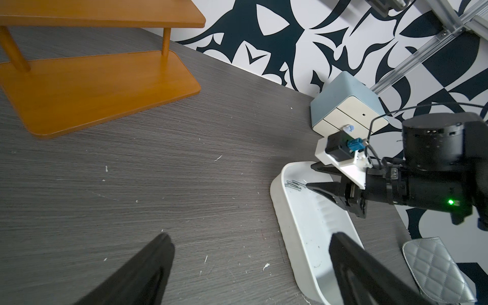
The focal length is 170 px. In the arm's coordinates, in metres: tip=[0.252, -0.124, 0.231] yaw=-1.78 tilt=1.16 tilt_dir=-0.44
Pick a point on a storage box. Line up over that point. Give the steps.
Storage box: at (314, 232)
Going straight down, the gripper lands at: (179, 268)
Gap right in the picture: about 0.287 m
Gap up in the picture: about 0.070 m
Picture right, in the arm's axes = (cos(yaw), sin(yaw)) = (cos(-1.78), sin(-1.78)) = (-0.208, -0.978)
Picture up, in the arm's axes = (-sin(yaw), cos(yaw)) = (0.978, -0.208)
Move = gap right * picture right + gap up * picture up = 0.287 * (-0.208, -0.978) + 0.070 * (0.978, -0.208) = (0.009, -0.295) m
New position = tip + move = (0.252, -0.124) + (0.009, -0.295) = (0.261, -0.419) m
Distance to move = sqrt(0.009^2 + (-0.295)^2) = 0.295 m
Lined up to begin with (within 0.02 m)? 0.295 >= 0.02, so no
